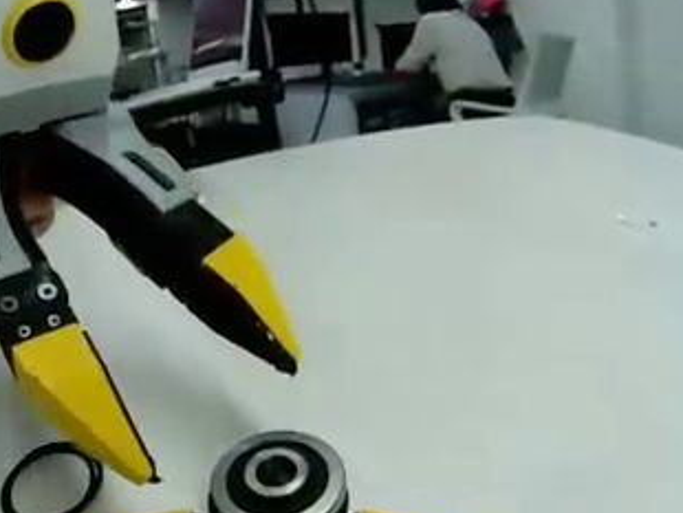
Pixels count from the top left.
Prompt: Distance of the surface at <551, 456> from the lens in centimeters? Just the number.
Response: 15.1

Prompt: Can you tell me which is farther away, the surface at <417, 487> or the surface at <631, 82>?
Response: surface at <631, 82>

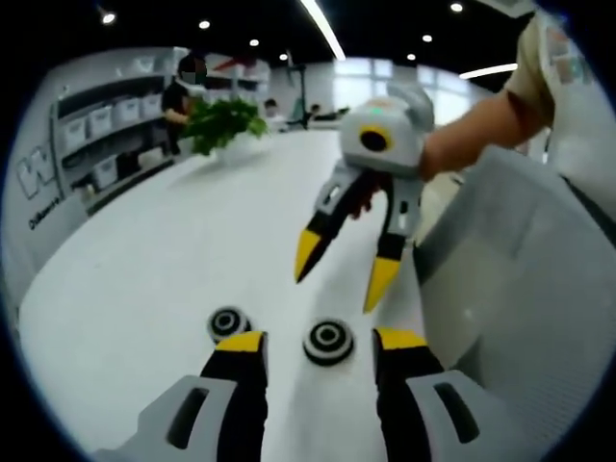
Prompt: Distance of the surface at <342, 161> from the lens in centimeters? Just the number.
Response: 20.4

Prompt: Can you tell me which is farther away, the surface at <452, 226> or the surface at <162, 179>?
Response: surface at <162, 179>

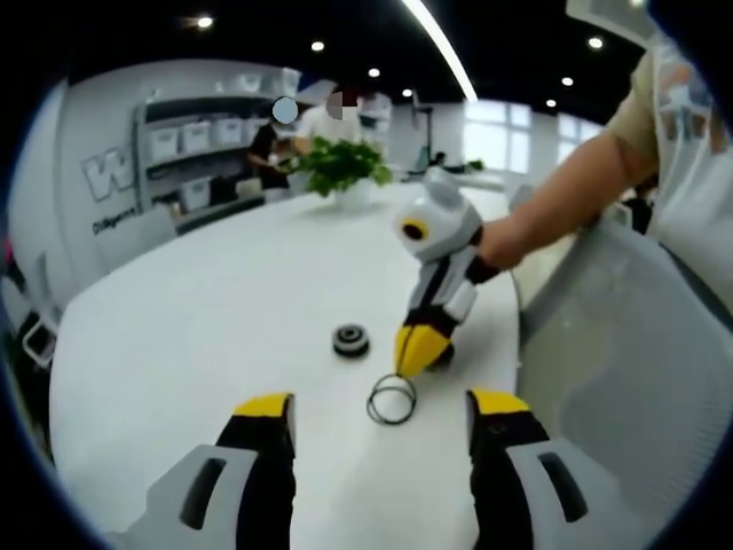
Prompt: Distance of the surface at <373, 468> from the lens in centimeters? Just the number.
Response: 15.2

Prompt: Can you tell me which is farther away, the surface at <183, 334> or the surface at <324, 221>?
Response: surface at <324, 221>

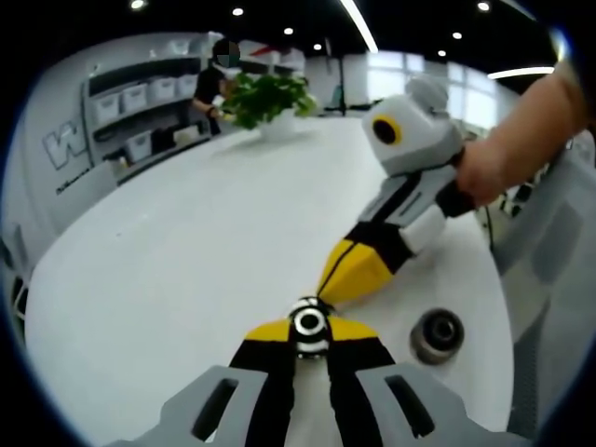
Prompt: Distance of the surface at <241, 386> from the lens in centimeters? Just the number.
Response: 4.9

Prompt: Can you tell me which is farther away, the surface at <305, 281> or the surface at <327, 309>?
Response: surface at <305, 281>

